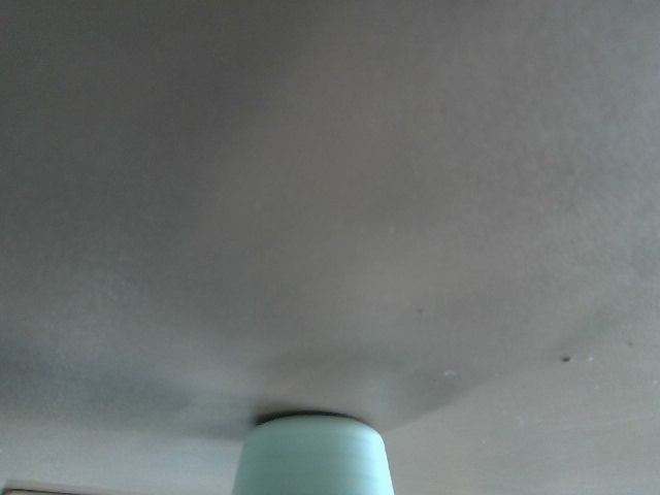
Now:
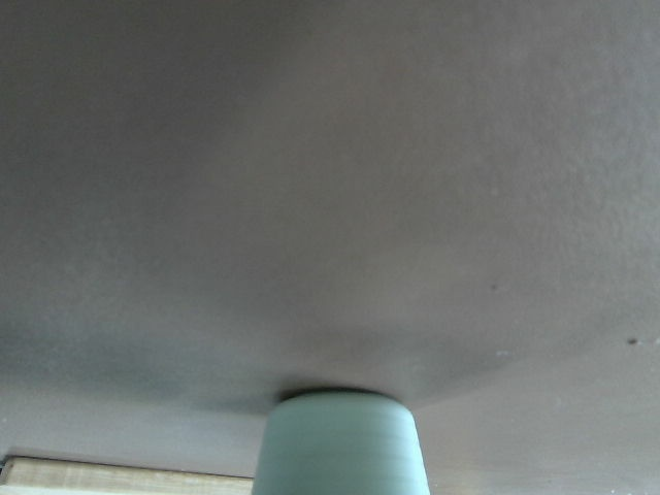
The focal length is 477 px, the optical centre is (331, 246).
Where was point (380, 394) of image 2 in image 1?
[351, 418]
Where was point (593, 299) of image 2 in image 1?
[517, 321]
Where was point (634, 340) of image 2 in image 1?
[568, 358]
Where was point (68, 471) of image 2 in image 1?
out of view
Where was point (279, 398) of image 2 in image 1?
[256, 423]
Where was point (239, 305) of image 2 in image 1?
[204, 334]
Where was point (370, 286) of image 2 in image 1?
[316, 313]
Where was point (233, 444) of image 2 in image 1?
[221, 473]
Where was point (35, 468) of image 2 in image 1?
out of view
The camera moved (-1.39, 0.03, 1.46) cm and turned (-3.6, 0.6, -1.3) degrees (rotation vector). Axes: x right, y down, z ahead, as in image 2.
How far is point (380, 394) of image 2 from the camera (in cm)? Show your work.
In image 1: (351, 418)
Lens distortion: small
Corrected for the turn = (351, 418) rotated by (3.6, -0.6, 1.3) degrees = (342, 385)
Disparity in x = 342 − 380 = -38 px
Pixels from centre = 342 − 331 = 11 px
Depth = (focal length × move right − pixels from centre × move ahead) / disparity = (477 × (-1.39) − 11 × 1.46) / (-38) = (-663.03 − 16.06) / (-38) = -679.09 / (-38) = 17.9 cm
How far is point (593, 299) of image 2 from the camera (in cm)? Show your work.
In image 1: (517, 321)
Lens distortion: small
Corrected for the turn = (517, 321) rotated by (3.6, -0.6, 1.3) degrees = (508, 294)
Disparity in x = 508 − 593 = -85 px
Pixels from centre = 508 − 331 = 177 px
Depth = (focal length × move right − pixels from centre × move ahead) / disparity = (477 × (-1.39) − 177 × 1.46) / (-85) = (-663.03 − 258.42) / (-85) = -921.45 / (-85) = 10.8 cm
